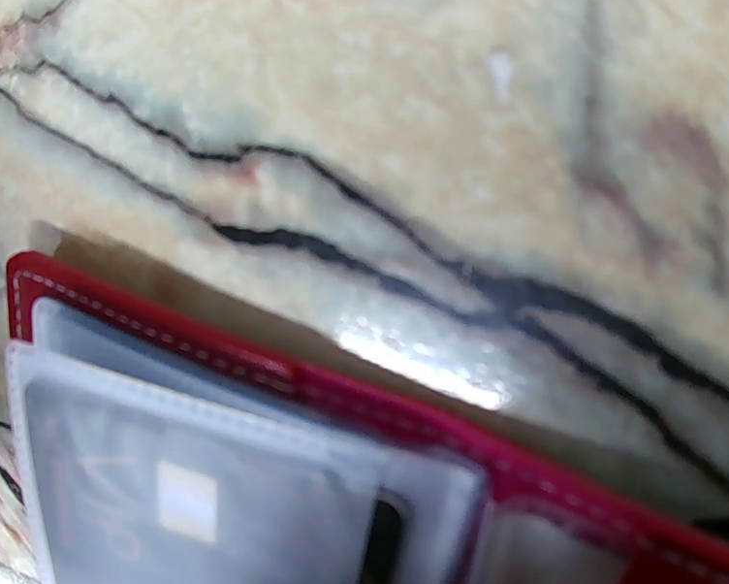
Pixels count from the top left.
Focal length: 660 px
> Distance from camera to point (376, 512): does it exceed 0.1 meters? (yes/no)
No.
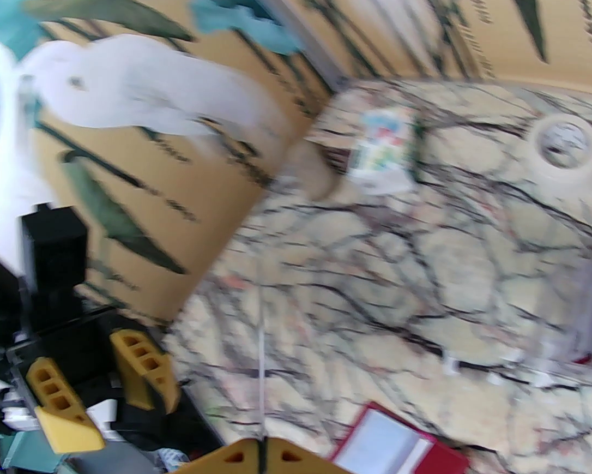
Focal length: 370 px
> Distance from camera to point (514, 248): does it exceed 0.2 meters? (yes/no)
Yes.
